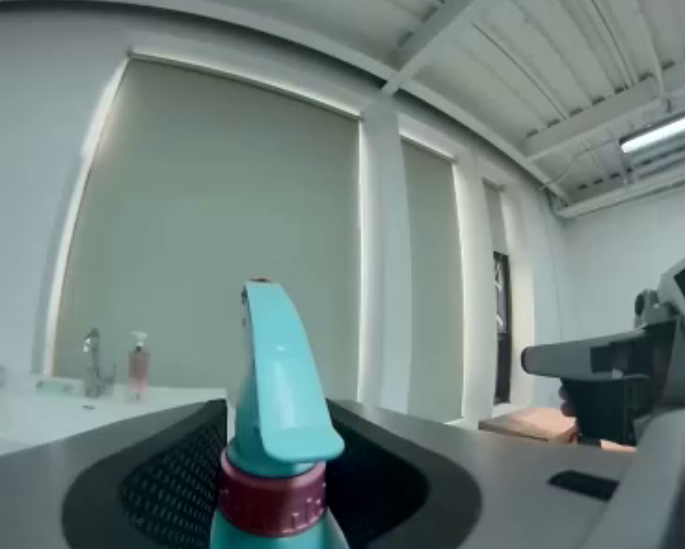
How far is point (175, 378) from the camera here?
1049 mm

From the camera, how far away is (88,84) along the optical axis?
0.80m

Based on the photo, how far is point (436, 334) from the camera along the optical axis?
1.98 metres

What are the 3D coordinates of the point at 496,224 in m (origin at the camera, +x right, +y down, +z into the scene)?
(1.528, -0.474, 2.720)

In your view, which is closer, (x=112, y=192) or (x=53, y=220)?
(x=53, y=220)

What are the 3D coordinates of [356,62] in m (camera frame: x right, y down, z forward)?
(0.152, -1.340, 1.555)

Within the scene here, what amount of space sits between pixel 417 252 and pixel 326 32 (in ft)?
5.02

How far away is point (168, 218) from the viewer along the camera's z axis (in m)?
1.11

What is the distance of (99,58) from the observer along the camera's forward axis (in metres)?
0.83

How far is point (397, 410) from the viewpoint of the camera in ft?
4.93

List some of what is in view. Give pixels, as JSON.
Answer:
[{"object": "red collar", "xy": [274, 499]}]

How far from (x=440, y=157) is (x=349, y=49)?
123.4 centimetres

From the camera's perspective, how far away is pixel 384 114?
1.80m

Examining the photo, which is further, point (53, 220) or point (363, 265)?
point (363, 265)

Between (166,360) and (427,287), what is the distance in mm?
1661

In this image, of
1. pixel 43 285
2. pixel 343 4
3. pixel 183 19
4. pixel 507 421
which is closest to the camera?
pixel 43 285

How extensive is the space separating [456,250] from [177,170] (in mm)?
2054

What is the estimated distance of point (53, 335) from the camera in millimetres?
759
